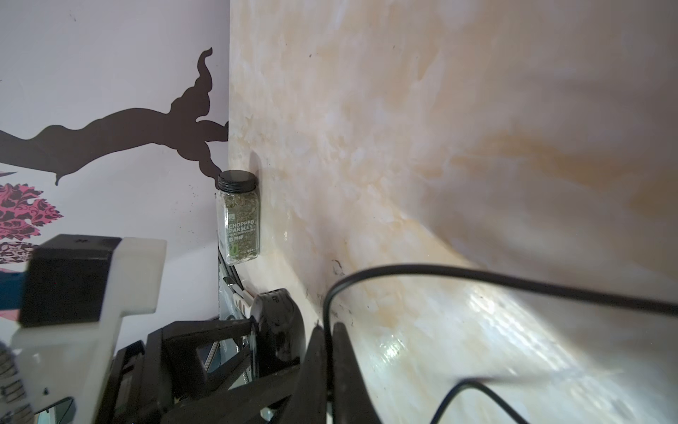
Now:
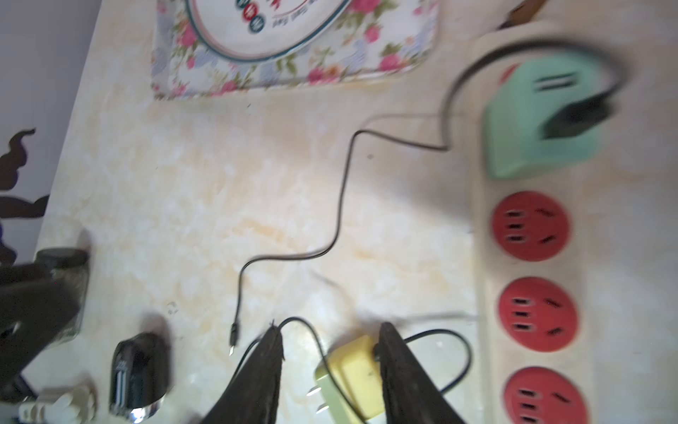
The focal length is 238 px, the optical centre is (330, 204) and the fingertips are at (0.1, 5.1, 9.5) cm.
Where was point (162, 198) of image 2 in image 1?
[319, 106]
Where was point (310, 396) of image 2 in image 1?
out of view
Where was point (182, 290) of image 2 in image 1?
[350, 249]
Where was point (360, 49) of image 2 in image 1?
out of view
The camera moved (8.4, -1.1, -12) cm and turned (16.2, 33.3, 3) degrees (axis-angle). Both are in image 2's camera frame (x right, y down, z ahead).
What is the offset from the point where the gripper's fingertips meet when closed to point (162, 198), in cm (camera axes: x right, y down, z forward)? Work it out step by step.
Match in image 1: (319, 106)
Lens distortion: small, but non-square pixels can throw off triangulation
Estimated depth: about 27.3 cm
Right of the camera = (x - centre x) * depth / focal length = (162 - 330) * 27.3 / 238 = -19.3 cm
Down from the camera = (y - centre y) * depth / focal length = (198 - 204) * 27.3 / 238 = -0.7 cm
Offset = (right, down, depth) - fingertips = (-19.3, -0.7, 27.3) - (0.1, 5.1, 9.5) = (-19.4, -5.8, 17.8) cm
Between the fingers? no
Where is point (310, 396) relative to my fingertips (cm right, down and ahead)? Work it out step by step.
Match in image 1: out of view, so can't triangulate
Estimated depth: about 20.2 cm
Right of the camera: about -1.6 cm
Down from the camera: about 15.2 cm
Offset = (right, down, depth) - fingertips = (-1.6, 15.2, 20.2) - (0.1, 5.1, 9.5) = (-1.7, 10.1, 10.7) cm
Between the fingers? no
